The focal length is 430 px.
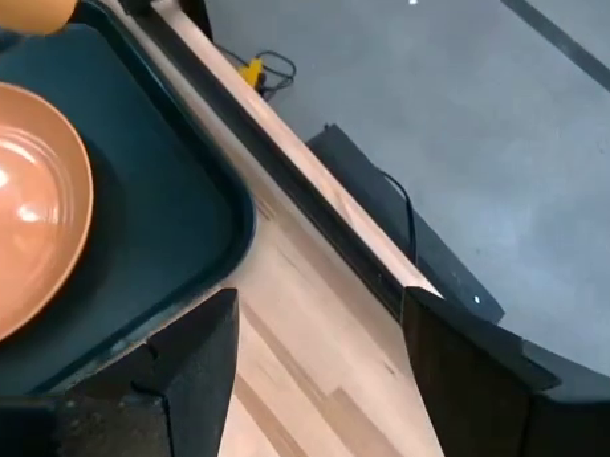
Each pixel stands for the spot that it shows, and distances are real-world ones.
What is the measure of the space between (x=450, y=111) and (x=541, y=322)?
2.266 feet

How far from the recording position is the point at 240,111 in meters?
0.405

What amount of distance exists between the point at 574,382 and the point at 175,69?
0.432 m

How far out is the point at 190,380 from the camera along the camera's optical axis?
2.52 inches

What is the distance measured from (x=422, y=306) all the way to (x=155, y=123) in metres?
0.370

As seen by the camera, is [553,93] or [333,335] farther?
[553,93]

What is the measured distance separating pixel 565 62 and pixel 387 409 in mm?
1565

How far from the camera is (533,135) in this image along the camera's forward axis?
1390 mm

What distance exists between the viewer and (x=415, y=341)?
0.320ft

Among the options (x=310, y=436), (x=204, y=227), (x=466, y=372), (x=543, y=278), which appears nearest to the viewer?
(x=466, y=372)

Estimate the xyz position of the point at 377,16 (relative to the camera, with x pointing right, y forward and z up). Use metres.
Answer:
(0.250, 1.512, 0.741)

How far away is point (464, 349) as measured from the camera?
0.077 metres

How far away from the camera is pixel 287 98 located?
1394mm

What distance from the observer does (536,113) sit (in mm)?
1416

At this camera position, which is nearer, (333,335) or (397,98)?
(333,335)

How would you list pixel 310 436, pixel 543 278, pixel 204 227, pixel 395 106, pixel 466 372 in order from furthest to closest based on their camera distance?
1. pixel 395 106
2. pixel 543 278
3. pixel 204 227
4. pixel 310 436
5. pixel 466 372

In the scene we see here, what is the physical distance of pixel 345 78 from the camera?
1.426 meters

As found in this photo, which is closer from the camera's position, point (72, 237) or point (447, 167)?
point (72, 237)

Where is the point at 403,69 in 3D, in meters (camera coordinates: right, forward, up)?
(0.327, 1.448, 0.530)

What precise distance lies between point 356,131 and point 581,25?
0.909 metres

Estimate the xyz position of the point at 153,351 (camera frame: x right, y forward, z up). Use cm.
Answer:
(-2.5, 6.8, -2.0)

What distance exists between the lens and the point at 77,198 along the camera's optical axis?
0.355 meters

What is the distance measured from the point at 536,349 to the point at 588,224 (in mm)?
1474
